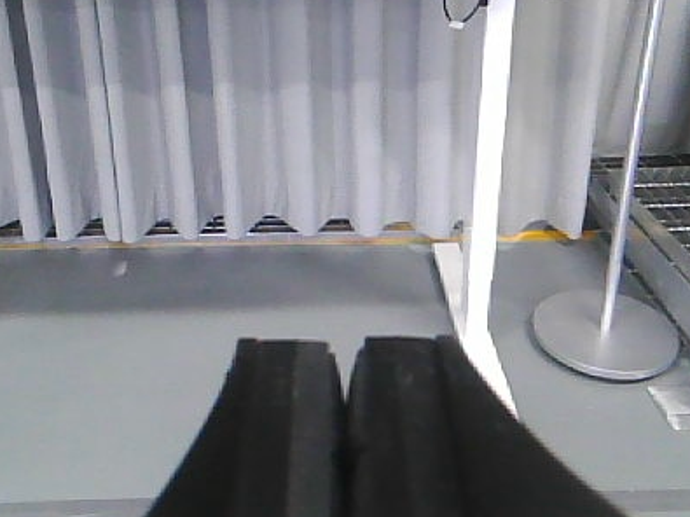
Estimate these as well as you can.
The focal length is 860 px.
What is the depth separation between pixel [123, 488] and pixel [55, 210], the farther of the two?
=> ~0.61 metres
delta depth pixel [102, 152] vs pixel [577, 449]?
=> ~0.45 metres
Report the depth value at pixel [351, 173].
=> ~2.04 metres
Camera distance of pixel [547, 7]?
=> ~1.83 metres
